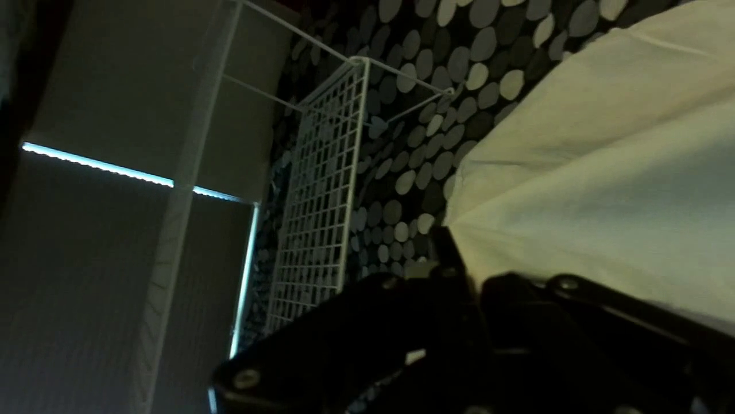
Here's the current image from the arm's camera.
range to point x=95, y=386:
1.07m
range to point x=258, y=64:
1.52m
range to point x=419, y=230:
0.65m
range to point x=140, y=107:
1.25m
range to point x=101, y=42:
1.24m
range to point x=205, y=197:
1.38m
camera depth of point x=170, y=89:
1.31m
